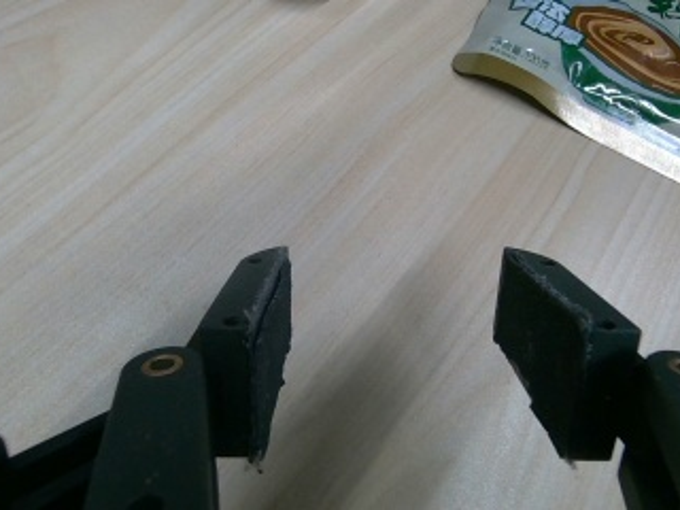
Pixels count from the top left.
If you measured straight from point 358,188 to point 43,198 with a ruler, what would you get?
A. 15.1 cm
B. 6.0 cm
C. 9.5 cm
C. 9.5 cm
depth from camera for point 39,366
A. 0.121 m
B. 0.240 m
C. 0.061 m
A. 0.121 m
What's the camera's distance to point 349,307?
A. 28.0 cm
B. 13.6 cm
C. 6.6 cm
B. 13.6 cm
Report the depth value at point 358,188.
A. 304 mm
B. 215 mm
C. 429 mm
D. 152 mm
D. 152 mm
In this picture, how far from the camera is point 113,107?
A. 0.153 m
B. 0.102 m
A. 0.153 m
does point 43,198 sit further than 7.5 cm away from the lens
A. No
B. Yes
B. Yes
